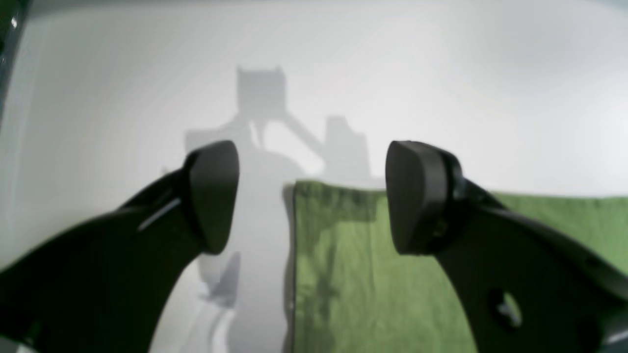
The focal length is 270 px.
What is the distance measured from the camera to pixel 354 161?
0.705 ft

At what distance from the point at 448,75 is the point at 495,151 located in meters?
0.070

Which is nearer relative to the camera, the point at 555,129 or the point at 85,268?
the point at 85,268

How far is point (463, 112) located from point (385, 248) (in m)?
0.124

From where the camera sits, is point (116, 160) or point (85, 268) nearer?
point (85, 268)

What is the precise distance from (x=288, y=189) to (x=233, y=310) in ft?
0.363

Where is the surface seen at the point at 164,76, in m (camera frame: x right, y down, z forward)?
(-0.141, -0.094, 0.242)

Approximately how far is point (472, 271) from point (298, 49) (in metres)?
0.217

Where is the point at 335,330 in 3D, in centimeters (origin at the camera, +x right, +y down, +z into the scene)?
(1.2, 11.7, 20.6)

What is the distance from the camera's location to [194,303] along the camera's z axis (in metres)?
0.224

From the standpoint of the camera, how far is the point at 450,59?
21.5cm

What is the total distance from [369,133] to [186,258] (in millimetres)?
169

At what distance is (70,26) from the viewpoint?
0.259 metres

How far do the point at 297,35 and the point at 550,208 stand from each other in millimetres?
242

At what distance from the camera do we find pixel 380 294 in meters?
0.204

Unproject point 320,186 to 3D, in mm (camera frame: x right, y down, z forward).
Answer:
(1, 6, 215)

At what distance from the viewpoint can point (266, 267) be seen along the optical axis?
0.218 metres

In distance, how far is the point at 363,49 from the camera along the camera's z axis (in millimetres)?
223

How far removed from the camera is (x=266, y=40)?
234mm

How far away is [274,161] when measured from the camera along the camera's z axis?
22.3cm
